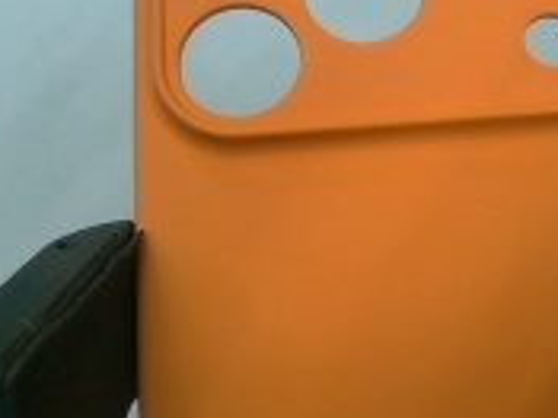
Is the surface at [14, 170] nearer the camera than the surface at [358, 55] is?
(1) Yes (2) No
2

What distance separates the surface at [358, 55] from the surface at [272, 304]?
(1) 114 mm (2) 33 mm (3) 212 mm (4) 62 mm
2

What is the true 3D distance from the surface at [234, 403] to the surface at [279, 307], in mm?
13 mm

